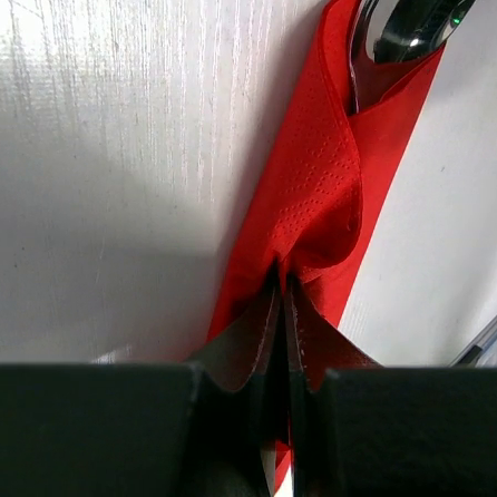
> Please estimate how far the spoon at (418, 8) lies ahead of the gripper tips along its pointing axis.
47 mm
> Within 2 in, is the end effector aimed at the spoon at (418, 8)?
no
